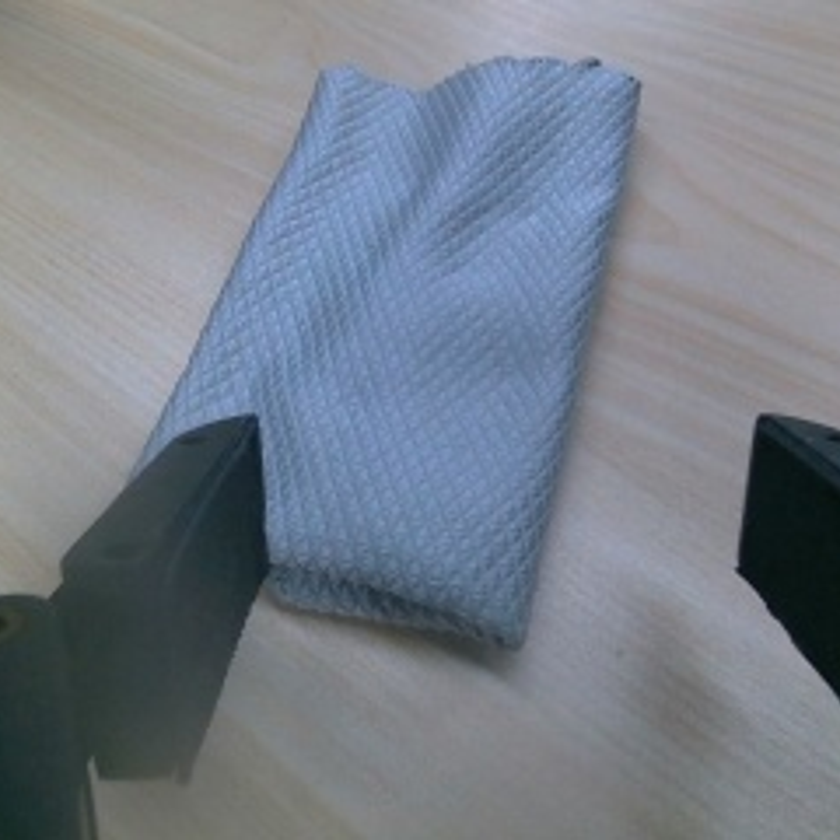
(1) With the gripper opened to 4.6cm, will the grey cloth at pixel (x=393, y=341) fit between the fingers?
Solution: no
